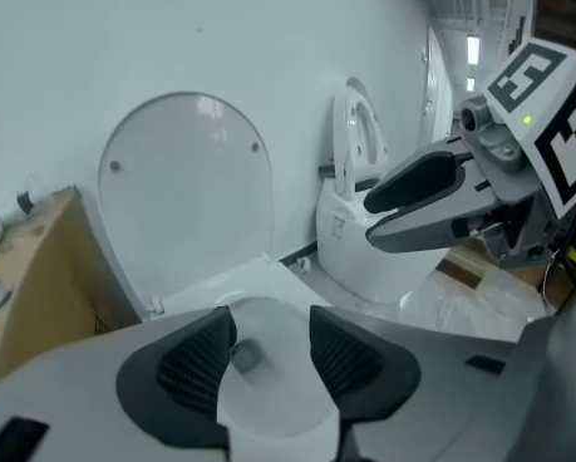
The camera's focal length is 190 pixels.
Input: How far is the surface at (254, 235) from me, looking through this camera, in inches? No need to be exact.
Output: 18
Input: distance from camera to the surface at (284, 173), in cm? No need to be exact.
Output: 78
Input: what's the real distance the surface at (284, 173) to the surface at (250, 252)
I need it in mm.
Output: 433
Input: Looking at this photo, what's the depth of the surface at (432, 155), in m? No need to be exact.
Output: 0.15
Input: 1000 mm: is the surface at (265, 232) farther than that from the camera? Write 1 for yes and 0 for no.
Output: 0
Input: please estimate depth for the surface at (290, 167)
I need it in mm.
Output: 791
